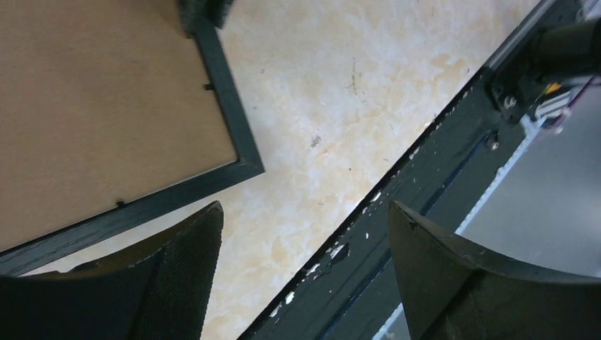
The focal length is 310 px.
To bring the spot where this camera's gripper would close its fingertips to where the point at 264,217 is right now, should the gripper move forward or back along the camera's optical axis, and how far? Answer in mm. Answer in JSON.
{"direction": "forward", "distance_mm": 106}

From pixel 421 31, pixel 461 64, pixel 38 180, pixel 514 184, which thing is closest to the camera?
pixel 38 180

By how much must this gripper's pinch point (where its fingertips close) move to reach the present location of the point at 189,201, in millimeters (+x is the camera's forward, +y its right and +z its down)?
(67, -82, 3)

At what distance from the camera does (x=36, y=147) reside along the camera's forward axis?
0.182 metres

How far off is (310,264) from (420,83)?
209 mm

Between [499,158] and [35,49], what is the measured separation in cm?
44.4

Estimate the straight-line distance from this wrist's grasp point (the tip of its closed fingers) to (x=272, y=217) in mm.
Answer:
115

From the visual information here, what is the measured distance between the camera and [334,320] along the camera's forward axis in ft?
0.978

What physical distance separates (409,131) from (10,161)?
1.021ft

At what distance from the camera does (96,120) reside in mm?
193

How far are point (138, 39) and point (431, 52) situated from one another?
0.264 m

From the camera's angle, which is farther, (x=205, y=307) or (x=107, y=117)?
(x=107, y=117)

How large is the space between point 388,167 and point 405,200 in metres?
0.041

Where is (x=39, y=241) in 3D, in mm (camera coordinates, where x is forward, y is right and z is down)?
(182, -160, 43)

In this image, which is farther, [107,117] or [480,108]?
[480,108]

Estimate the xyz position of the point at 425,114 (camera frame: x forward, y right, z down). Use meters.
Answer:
(0.318, 0.125, -0.058)

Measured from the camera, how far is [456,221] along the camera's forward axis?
0.350 meters

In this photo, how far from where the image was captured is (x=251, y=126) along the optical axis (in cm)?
24.1

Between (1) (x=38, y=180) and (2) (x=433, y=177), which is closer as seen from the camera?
(1) (x=38, y=180)

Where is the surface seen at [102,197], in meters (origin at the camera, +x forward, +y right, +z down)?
(0.197, -0.132, 0.018)

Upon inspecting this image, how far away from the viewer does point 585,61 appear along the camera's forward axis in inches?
12.61

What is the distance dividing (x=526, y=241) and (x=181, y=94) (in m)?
0.470

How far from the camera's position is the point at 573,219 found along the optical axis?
470 mm

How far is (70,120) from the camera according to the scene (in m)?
0.188

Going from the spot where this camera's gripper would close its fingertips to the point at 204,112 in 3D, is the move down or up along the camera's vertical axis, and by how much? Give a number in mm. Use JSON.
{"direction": "up", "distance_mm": 60}

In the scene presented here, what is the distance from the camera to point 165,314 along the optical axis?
3.38 inches

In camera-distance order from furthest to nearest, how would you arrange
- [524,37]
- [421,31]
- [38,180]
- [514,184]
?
[514,184] > [524,37] > [421,31] > [38,180]
